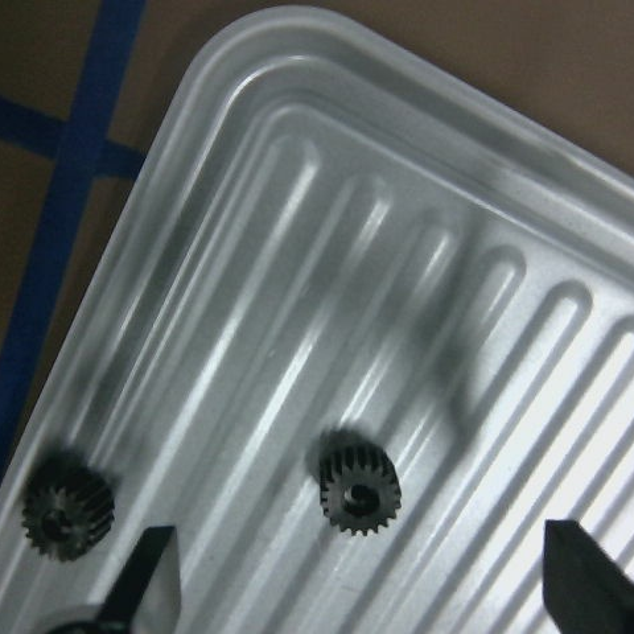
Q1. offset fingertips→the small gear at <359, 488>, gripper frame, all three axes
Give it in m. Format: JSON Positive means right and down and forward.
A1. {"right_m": 0.001, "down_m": -0.011, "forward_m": 0.005}

